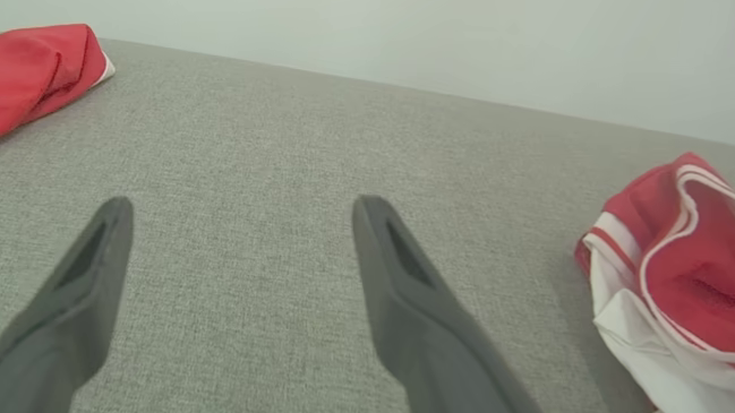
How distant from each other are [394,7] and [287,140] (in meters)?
0.340

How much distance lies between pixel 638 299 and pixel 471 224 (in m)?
0.085

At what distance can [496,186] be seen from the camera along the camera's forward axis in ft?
1.167

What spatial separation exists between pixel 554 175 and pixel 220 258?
23.8cm

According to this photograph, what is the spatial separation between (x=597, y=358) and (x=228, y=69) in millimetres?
324

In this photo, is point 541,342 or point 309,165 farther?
point 309,165

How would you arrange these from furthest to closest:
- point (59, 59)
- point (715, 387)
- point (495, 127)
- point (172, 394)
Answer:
point (495, 127), point (59, 59), point (715, 387), point (172, 394)

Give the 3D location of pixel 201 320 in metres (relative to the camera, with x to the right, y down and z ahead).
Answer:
(-0.068, 0.048, 0.216)

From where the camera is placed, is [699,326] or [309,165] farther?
[309,165]

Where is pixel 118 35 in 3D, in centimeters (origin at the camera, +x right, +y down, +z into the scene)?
(-28.9, -20.3, 58.9)

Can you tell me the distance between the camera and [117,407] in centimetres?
18.1

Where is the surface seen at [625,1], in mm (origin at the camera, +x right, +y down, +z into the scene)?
(272, -221, 650)

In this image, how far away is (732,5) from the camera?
0.667 meters

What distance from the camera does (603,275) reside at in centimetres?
26.4

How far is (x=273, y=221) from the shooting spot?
274 millimetres

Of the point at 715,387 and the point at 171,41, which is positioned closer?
the point at 715,387

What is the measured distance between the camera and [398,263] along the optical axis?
0.094m

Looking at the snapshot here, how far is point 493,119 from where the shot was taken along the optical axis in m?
0.459

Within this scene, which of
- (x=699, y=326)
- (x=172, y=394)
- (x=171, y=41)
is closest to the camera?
(x=172, y=394)

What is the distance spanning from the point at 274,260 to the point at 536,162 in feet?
0.722

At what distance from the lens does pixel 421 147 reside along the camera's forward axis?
378mm

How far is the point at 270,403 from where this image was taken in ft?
0.656

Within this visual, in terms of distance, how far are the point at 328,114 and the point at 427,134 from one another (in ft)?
0.228
